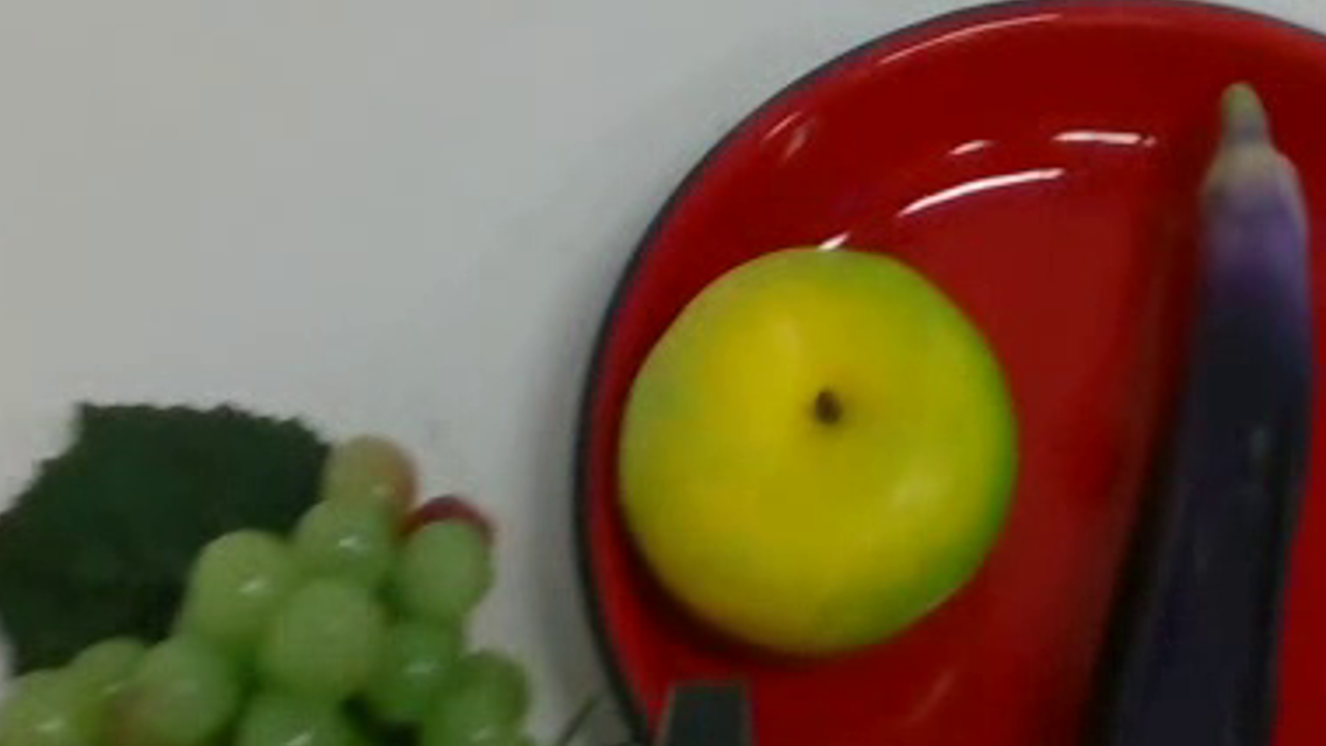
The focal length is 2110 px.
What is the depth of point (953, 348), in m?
0.422
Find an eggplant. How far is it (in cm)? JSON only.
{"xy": [1187, 670], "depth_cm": 42.3}
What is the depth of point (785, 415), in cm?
41.2
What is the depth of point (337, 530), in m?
0.408
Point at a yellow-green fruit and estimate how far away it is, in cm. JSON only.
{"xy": [820, 439], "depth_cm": 41.1}
